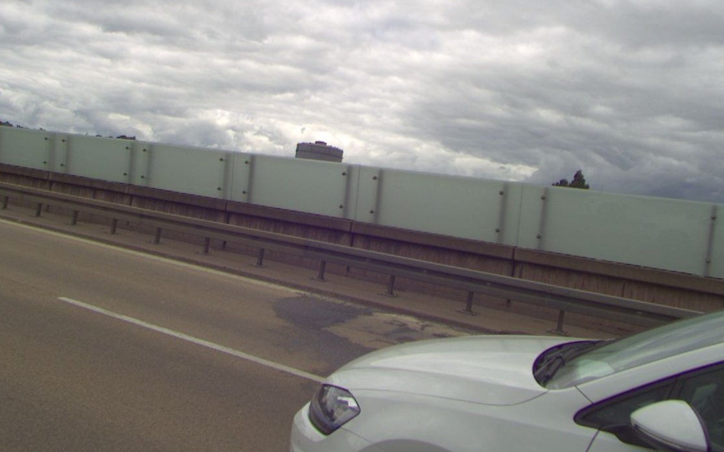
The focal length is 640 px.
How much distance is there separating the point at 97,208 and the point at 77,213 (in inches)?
42.9

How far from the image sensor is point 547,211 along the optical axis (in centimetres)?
1039

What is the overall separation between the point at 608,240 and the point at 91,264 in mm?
7893

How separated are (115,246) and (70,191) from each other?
4.58 metres

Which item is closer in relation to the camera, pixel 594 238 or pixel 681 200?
pixel 681 200

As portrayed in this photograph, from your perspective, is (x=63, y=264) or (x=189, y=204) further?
(x=189, y=204)

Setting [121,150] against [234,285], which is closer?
[234,285]

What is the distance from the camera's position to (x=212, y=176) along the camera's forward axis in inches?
539

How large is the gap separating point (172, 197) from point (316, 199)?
3703 mm

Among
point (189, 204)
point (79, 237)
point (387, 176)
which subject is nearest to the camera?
point (387, 176)

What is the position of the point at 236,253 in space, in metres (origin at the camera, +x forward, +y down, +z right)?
(13.33, 0.55, -2.63)

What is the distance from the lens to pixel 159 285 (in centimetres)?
880

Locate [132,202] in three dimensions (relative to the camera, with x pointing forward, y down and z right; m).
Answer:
(14.79, -0.53, -5.37)

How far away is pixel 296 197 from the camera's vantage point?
12.7 metres

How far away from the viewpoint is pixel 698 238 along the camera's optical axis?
9465mm

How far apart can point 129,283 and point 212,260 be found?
10.2ft

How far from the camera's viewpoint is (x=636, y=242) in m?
9.82

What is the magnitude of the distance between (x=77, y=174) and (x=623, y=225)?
12495 millimetres

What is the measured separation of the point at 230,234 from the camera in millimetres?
11804

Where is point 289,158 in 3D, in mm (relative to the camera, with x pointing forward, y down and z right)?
(12718, -1297, -1467)

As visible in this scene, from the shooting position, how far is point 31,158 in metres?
16.6

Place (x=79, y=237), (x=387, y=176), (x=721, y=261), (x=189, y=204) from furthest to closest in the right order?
1. (x=189, y=204)
2. (x=79, y=237)
3. (x=387, y=176)
4. (x=721, y=261)

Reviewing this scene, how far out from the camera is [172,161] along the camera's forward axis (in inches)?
559
